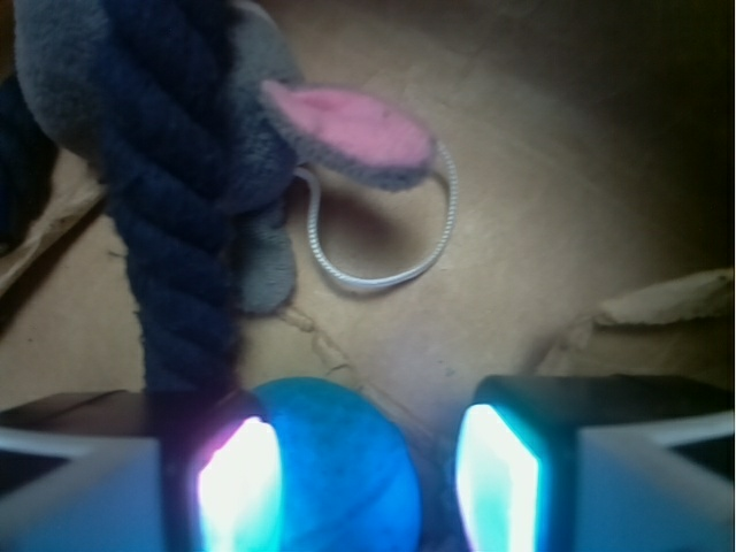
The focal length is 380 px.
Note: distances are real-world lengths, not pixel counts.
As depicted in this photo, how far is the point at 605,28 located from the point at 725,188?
0.138ft

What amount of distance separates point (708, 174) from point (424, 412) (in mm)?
78

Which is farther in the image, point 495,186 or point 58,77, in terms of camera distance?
point 495,186

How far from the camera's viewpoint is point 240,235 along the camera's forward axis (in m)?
0.079

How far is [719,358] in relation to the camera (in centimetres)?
6.4

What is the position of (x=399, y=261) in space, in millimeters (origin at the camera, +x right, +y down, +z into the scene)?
(11, -4, 83)

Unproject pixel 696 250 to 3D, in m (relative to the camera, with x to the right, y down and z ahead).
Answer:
(0.074, -0.007, 0.074)

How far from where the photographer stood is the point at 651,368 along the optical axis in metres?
0.065

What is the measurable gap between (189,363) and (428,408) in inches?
1.87

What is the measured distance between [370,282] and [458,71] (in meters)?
0.054

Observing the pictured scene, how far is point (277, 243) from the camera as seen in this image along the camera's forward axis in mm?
82

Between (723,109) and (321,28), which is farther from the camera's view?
(321,28)

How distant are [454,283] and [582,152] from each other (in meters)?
0.040

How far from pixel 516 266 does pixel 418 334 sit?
0.026 metres

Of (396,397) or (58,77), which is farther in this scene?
(396,397)

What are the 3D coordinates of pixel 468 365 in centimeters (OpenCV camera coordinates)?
(2.5, 1.7, 7.8)

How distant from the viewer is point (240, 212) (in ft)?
0.248

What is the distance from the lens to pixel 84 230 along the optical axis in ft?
0.295

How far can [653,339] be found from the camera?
0.207ft

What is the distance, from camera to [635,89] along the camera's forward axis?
0.073m

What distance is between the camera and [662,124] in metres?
0.073
